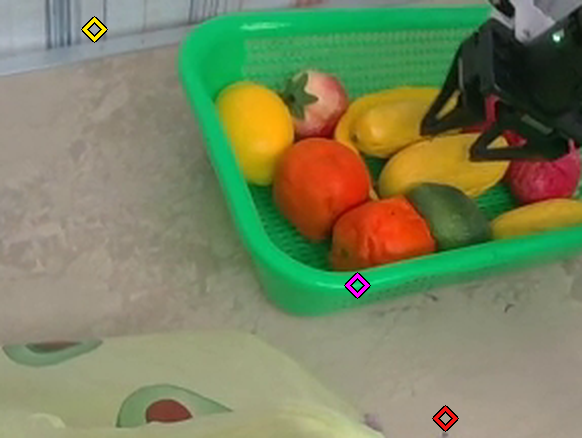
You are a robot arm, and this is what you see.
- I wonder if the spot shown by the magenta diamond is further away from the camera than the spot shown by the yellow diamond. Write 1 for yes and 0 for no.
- 0
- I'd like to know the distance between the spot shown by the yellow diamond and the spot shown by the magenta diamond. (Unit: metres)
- Approximately 0.393 meters
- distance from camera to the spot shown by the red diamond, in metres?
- Approximately 0.561 meters
